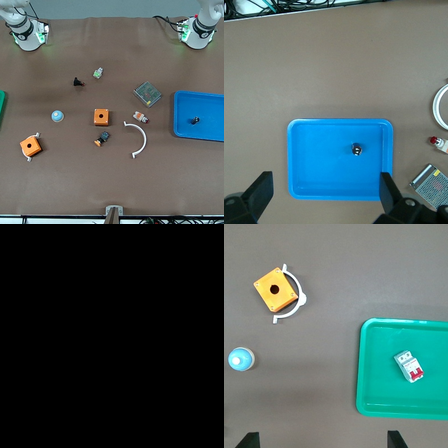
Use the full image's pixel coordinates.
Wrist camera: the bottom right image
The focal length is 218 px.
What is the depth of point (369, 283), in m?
0.56
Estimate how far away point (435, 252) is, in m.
0.55
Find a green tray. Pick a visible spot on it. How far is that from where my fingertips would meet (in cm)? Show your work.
Where the fingertips would meet: pixel (323, 435), depth ≈ 16.4 cm
Green tray: pixel (361, 367), depth ≈ 56.7 cm
Ahead = object depth − fingertip depth = 56.7 − 16.4 = 40.3 cm
Right of the fingertips ≈ 7.2 cm
Down from the fingertips ≈ -3.2 cm
Distance = √(ahead² + right² + down²) = √(40.3² + 7.2² + (-3.2)²) = 41.1 cm
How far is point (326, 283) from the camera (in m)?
0.56
